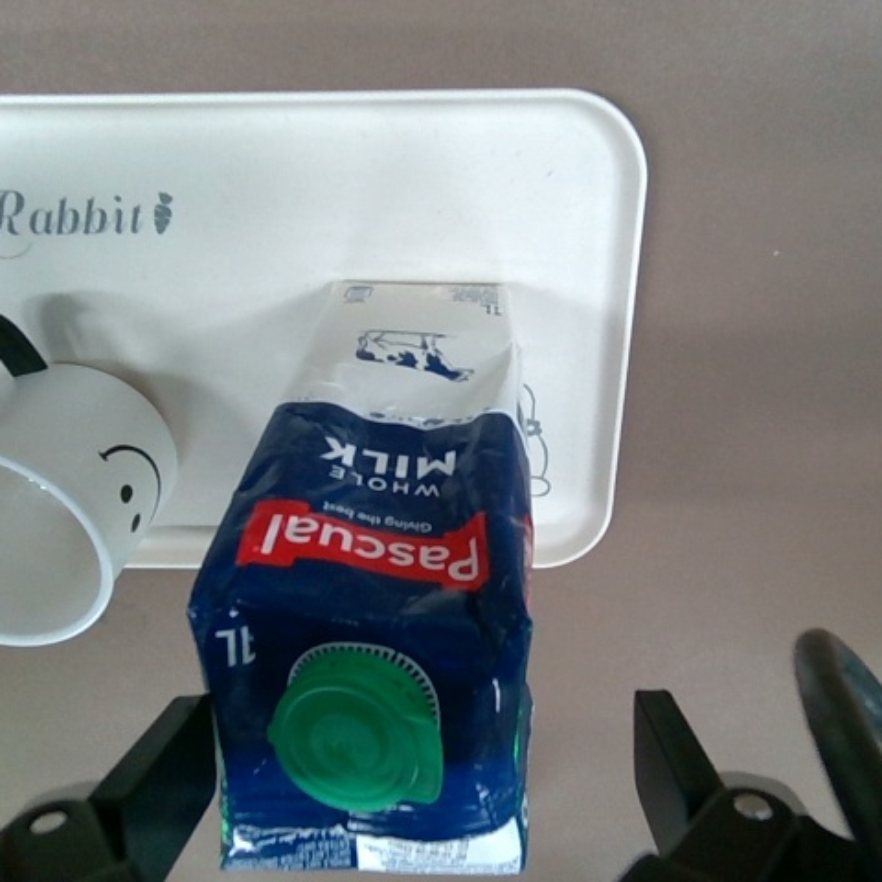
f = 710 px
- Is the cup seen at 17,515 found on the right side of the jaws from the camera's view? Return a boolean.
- false
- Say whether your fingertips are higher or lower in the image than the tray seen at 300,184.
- In the image, the fingertips appear lower than the tray seen at 300,184.
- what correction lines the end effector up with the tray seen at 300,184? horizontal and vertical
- Adjust 2.2 inches to the left and 5.8 inches up.
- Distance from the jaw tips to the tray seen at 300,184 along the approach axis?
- The tray seen at 300,184 is 5.4 inches ahead.
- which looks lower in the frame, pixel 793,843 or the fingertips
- Pixel 793,843 is lower in the frame.
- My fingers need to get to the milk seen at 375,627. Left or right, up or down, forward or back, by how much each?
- Approximately 0.3 inches to the left, 1.1 inches up and 0.9 inches back.
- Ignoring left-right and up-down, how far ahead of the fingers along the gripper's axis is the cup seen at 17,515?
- 6.1 inches ahead.
